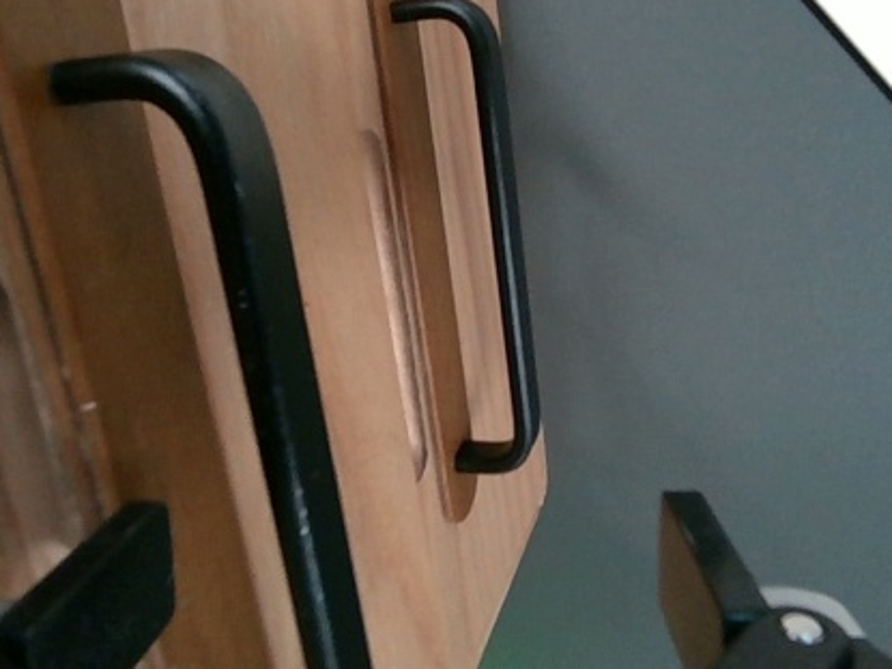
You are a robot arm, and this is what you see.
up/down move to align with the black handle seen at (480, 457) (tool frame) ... 5.0 centimetres down.
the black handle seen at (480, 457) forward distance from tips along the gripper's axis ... 14.0 centimetres.
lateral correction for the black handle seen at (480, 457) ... Right.
